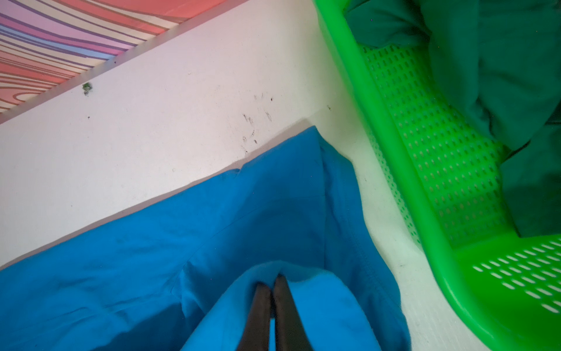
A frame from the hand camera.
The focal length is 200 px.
**Question:** what's the gap in depth from point column 345, row 176 to point column 149, row 220
Reply in plain English.
**Answer:** The gap is 3.3 centimeters.

**Question:** Depth check: is point column 494, row 330 in front of point column 376, row 33 from the camera's point of view?
**Answer:** yes

**Question:** Quick one: point column 150, row 292 nearer the lens than point column 469, row 263?
**Answer:** no

**Question:** Report the point-to-point distance between point column 149, row 220 and point column 150, row 292. Reply in plain English.
**Answer:** 8.0 centimeters or so.

**Question:** What's the camera's distance to point column 284, row 195? Reply in plain English.
**Answer:** It's roughly 21.9 centimeters from the lens.

**Question:** Based on this photo, what's the distance between point column 376, row 33 and point column 345, row 176? Reply in plain English.
**Answer:** Looks like 14.8 centimeters.

